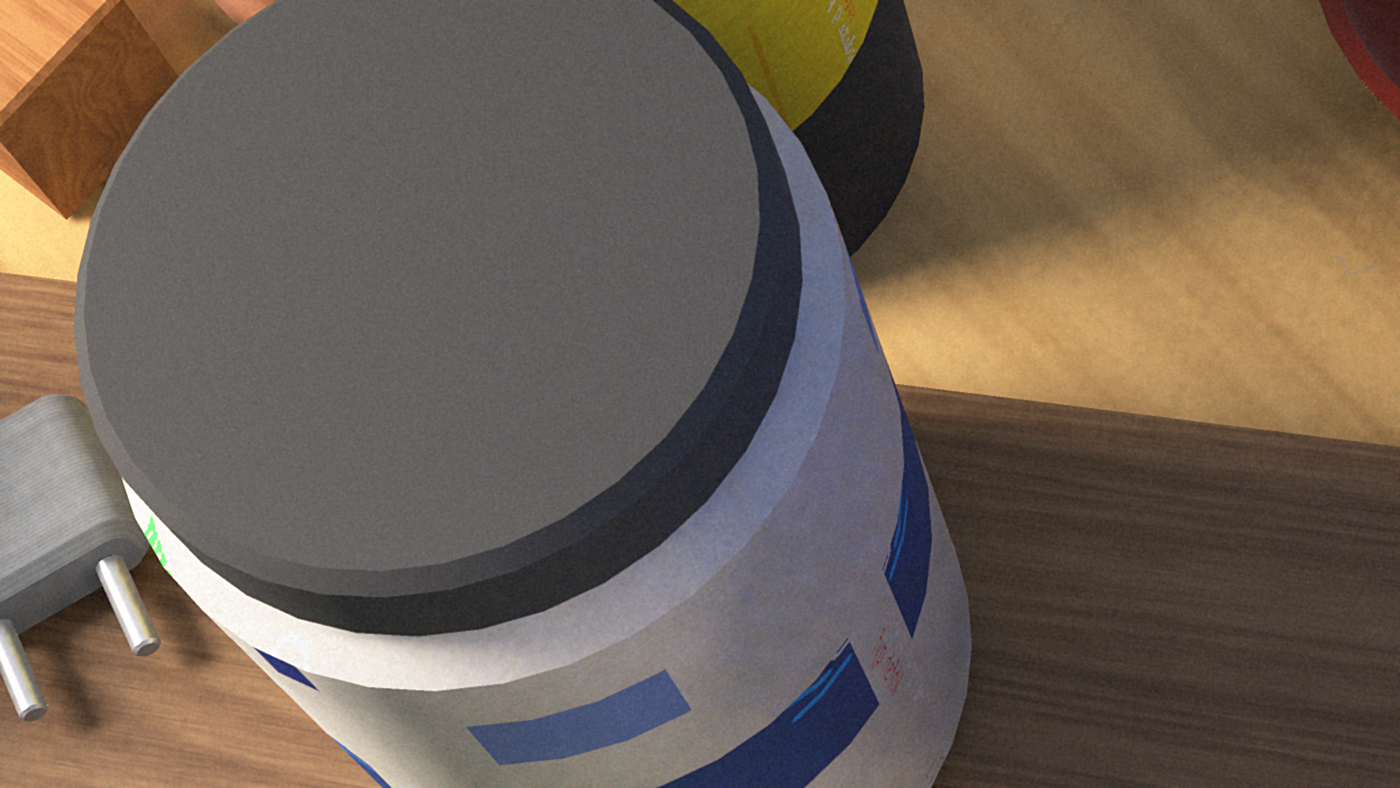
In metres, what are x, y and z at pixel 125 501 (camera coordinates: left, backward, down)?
(0.086, -0.433, 0.016)

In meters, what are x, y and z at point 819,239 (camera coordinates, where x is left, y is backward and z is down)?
(-0.013, -0.312, -0.017)

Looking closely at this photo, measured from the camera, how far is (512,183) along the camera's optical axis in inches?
11.87

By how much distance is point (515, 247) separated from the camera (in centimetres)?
29.8

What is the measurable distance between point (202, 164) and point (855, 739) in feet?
0.358

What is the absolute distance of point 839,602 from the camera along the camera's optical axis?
1.082 feet

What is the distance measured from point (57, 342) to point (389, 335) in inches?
7.03

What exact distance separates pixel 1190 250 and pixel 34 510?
0.175 metres

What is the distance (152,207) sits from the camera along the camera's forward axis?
0.310 metres

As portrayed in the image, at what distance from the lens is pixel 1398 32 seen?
42.1cm

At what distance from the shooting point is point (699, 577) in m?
0.299

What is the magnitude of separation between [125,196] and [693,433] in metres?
0.071

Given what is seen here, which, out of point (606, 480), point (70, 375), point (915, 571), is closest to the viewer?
point (606, 480)

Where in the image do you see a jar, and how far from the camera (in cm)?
[522,404], 29.0 cm

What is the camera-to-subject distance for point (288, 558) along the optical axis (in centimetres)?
28.8

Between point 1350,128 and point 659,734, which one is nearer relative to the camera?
point 659,734

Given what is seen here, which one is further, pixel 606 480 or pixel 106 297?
pixel 106 297

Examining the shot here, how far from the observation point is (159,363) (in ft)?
0.989
